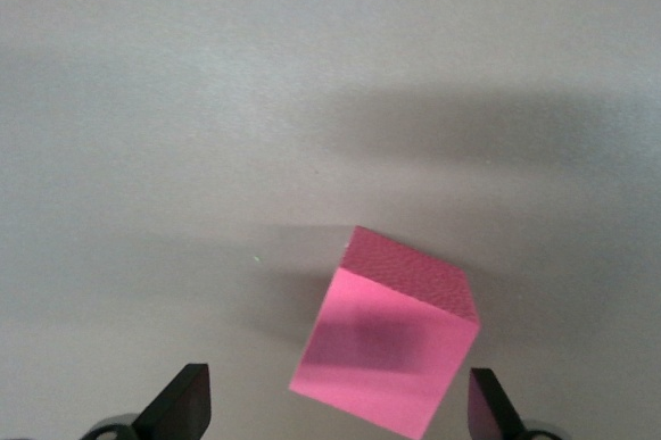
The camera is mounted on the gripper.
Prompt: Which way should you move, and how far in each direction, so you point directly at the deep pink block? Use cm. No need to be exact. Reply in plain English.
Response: Correction is 2 cm right and 2 cm up.

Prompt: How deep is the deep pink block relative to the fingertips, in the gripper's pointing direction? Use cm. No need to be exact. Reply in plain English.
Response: 1 cm or so.

